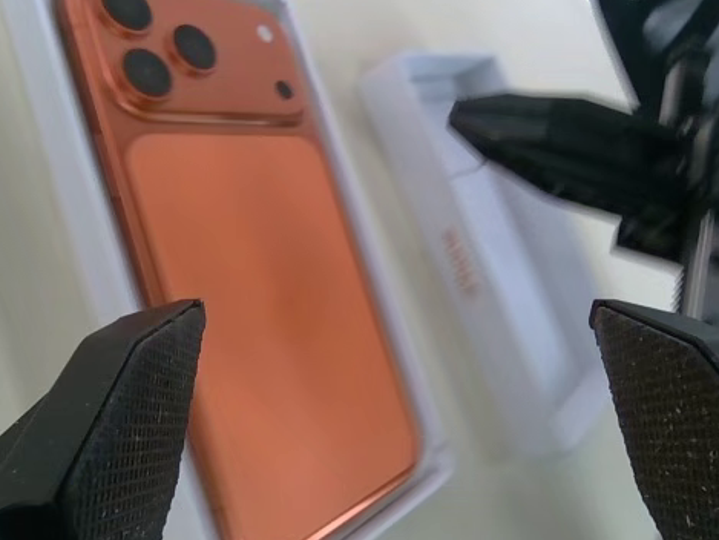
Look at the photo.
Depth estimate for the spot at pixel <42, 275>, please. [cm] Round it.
Roughly 15 cm
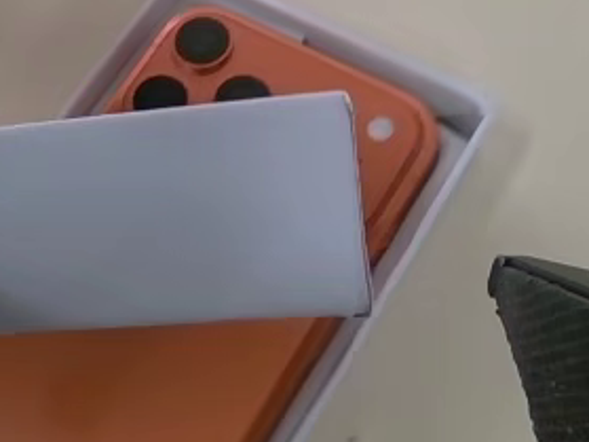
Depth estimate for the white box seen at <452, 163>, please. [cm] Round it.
Roughly 21 cm
